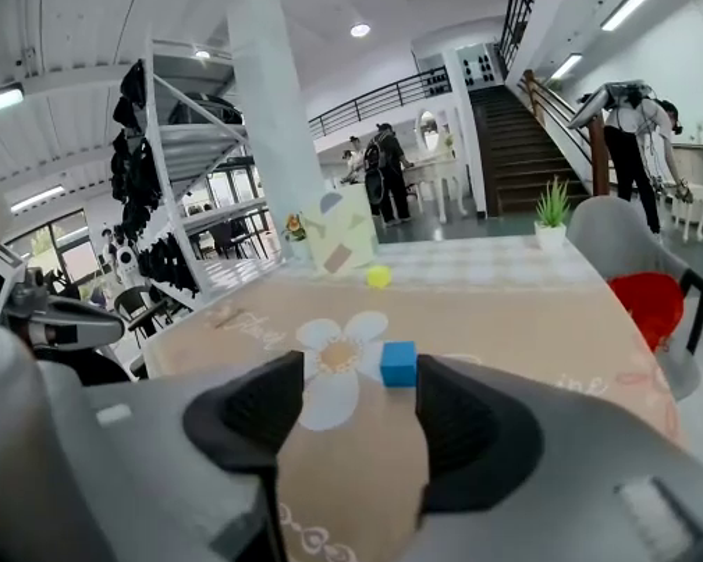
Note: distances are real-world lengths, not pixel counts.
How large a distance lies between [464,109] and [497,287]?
2634 millimetres

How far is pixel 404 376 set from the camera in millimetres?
183

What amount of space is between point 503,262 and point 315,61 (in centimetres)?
759.2

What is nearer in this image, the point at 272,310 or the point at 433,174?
the point at 272,310

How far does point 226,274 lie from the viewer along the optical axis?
1.363 meters

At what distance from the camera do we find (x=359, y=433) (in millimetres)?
159

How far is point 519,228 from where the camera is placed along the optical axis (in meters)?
1.682

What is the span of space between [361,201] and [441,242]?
9.01 inches

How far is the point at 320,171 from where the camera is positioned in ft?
3.381

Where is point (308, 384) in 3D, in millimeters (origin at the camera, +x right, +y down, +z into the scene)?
(-47, 114, 220)

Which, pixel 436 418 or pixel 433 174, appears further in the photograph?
pixel 433 174

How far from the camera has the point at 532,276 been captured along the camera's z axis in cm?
26.6

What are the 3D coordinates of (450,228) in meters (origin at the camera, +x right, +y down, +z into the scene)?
(1.137, -0.582, 2.211)

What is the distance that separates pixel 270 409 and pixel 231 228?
11.237 feet

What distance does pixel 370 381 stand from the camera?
0.673 feet

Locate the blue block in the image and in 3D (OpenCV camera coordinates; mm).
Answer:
(397, 362), at (40, 74, 183)

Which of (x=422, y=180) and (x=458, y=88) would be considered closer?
(x=458, y=88)

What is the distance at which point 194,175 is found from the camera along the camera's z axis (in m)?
1.397
